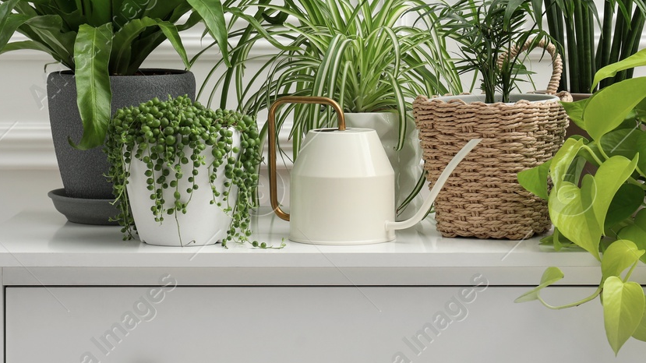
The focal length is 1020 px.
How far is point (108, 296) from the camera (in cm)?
108.3
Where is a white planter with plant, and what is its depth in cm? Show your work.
Location: (344, 51)
Edge pixels: (227, 5), (458, 92)
Span in pixels = √((458 - 227)² + (92 - 5)²) = 247 px
True span ≈ 31.6 cm
Depth = focal length · true span / span in pixels = 1020 · 31.6 / 247 = 130.5 cm
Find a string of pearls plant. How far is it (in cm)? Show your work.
Location: (185, 160)
Edge pixels: (107, 136), (258, 181)
Span in pixels = √((258 - 107)² + (181 - 136)²) = 158 px
True span ≈ 16.9 cm
Depth = focal length · true span / span in pixels = 1020 · 16.9 / 158 = 109.1 cm
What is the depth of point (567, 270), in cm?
108.9
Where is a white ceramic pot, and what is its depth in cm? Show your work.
Location: (188, 223)
Edge pixels: (133, 213), (237, 202)
Span in pixels = √((237 - 133)² + (213 - 202)²) = 105 px
True span ≈ 11.3 cm
Depth = focal length · true span / span in pixels = 1020 · 11.3 / 105 = 109.8 cm
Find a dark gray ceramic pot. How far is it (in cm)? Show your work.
Location: (69, 123)
Edge pixels: (57, 161), (183, 69)
Span in pixels = √((183 - 57)² + (161 - 69)²) = 156 px
True span ≈ 18.4 cm
Depth = focal length · true span / span in pixels = 1020 · 18.4 / 156 = 120.3 cm
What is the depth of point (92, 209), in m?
1.19
